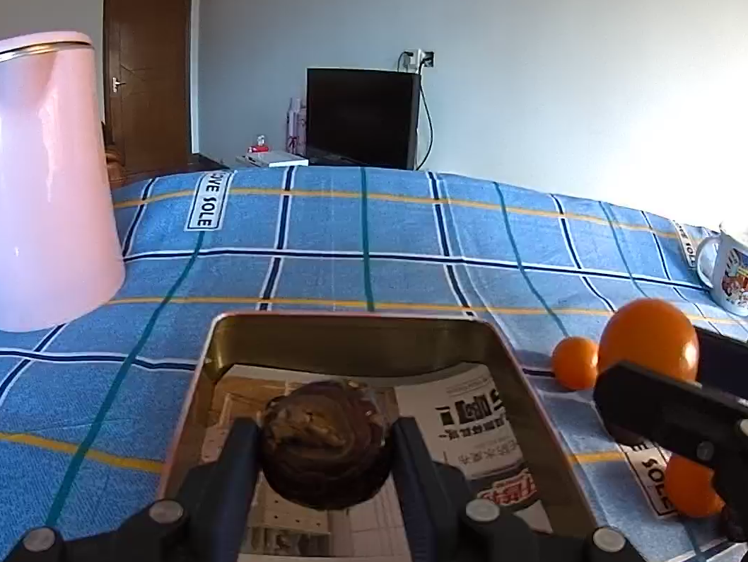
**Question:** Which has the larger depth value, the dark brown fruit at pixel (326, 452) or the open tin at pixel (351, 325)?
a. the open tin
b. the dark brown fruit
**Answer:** a

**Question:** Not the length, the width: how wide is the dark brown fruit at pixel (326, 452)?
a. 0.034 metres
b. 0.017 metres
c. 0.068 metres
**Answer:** a

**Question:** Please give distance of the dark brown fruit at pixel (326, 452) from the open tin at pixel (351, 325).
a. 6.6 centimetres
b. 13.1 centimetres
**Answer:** b

